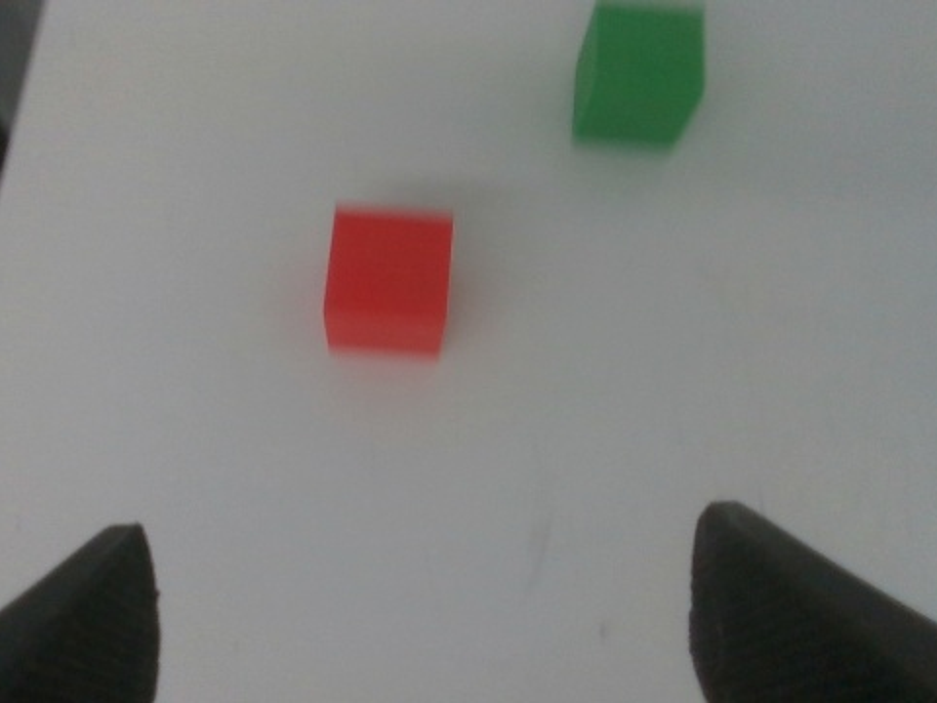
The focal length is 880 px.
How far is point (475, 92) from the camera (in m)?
0.44
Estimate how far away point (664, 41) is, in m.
0.38
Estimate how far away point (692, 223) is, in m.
0.42
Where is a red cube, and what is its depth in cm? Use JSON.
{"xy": [389, 282], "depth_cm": 35.0}
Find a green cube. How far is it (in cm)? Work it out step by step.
Position in the image: (641, 77)
Endpoints: (576, 72), (703, 78)
Size in pixels = sqrt((703 - 576)^2 + (78 - 72)^2) = 127 px
True size ≈ 6.0 cm
Depth = focal length * true size / size in pixels = 880 * 6.0 / 127 = 41.6 cm
